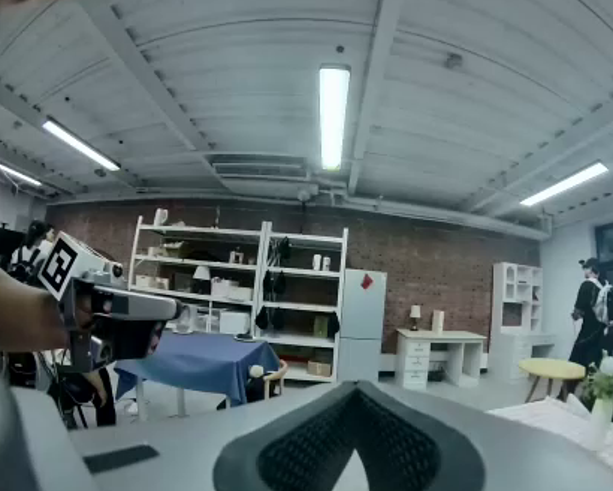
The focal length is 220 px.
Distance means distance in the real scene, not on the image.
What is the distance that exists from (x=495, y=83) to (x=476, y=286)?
301.7 cm

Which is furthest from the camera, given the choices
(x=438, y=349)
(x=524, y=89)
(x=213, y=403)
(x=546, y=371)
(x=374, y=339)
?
(x=438, y=349)

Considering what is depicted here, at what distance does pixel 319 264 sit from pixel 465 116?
7.396 ft

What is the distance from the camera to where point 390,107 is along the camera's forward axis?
185.8cm

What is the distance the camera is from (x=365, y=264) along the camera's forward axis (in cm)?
331.0

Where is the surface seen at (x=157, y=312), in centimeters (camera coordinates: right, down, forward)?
(-15.6, 6.4, 21.7)

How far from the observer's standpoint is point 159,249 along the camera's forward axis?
3.19 metres

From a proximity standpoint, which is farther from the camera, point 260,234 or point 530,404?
point 260,234

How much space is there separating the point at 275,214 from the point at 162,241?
2.00 metres

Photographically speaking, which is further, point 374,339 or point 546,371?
point 374,339

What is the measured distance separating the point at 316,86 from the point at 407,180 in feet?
6.23

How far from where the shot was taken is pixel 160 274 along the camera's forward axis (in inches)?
142.18

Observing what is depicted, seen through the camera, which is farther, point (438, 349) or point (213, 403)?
point (438, 349)

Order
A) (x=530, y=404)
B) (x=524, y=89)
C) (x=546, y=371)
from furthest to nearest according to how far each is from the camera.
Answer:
(x=524, y=89)
(x=546, y=371)
(x=530, y=404)

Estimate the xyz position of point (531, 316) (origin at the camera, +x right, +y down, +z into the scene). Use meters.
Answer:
(3.743, 1.128, 2.515)

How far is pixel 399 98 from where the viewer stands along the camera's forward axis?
172.3 centimetres

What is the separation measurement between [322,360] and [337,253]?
152.6cm

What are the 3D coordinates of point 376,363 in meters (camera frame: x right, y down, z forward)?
(0.809, 1.433, 2.431)

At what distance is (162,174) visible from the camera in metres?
3.76

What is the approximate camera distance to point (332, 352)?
285.7cm

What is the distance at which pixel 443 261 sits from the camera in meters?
3.17

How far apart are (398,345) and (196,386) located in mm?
2696

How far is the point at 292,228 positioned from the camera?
3.56m
